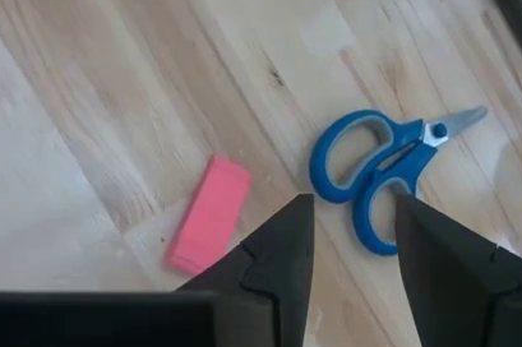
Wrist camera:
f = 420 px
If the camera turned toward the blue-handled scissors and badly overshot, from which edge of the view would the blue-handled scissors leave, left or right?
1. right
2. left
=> 2. left
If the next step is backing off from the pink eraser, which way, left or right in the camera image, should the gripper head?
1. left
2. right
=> 2. right
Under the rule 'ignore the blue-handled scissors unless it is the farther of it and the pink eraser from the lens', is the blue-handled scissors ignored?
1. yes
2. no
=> 2. no
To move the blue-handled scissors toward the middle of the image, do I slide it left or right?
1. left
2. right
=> 1. left
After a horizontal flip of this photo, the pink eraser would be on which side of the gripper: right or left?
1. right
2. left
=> 1. right
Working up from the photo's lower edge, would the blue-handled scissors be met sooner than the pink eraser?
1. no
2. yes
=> 1. no
